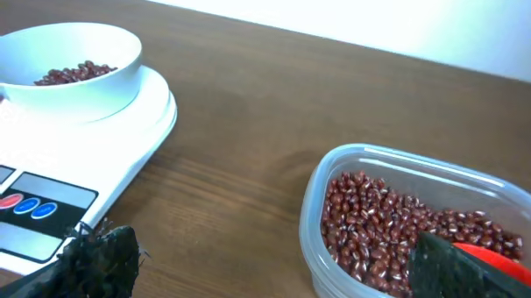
Input: What forward distance along the tool axis separates the fingertips from the red scoop at [519, 271] in cm? Reply in plain English.
Output: About 5.1 centimetres.
Input: What forward distance along the tool axis separates the fingertips from the scale at [71, 166] in cm? Reply in plain English.
Output: About 12.7 centimetres.
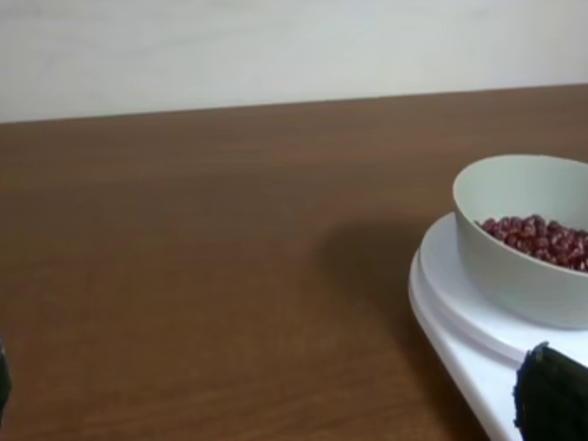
Input: What forward distance along the tool axis separates the fingertips from the white bowl at [518, 185] in cm? Reply in plain English.
Output: About 24.1 centimetres.
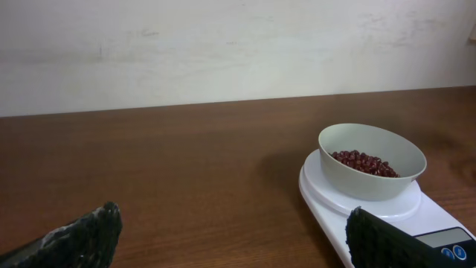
Input: What forward distance along the tool axis separates the fingertips from the scale at [410, 211] in cm? Reply in plain English.
Output: About 13.3 centimetres.
